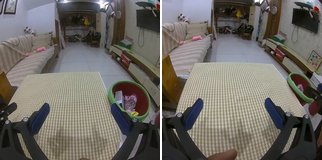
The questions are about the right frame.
* **estimated depth of the checked tablecloth at x=234, y=86 (centimeters):** 32.2
* **pixel x=232, y=91 distance to camera (centimeters):** 30.1
* **pixel x=214, y=118 distance from pixel x=232, y=91 (centimeters):** 13.2
* **camera range to pixel x=187, y=83 (centimeters):** 28.0
* **foreground pick, pixel x=199, y=131 vs pixel x=285, y=23:** pixel x=199, y=131
* **lens-to-pixel x=214, y=118 distance (centimeters):** 20.5
* **measured depth of pixel x=213, y=51 (centimeters):** 158.9
